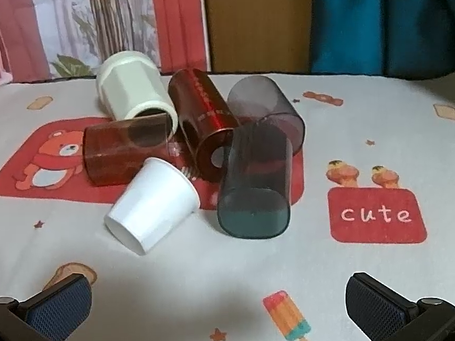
If you kept only the pixel columns with index below width / 2, would the cream ribbed cup located at (132,93) still be visible? yes
If you cut the photo vertically between the cream ribbed cup located at (132,93) and the shiny red metallic cup located at (203,119), would the shiny red metallic cup located at (203,119) be on the right-hand piece? yes
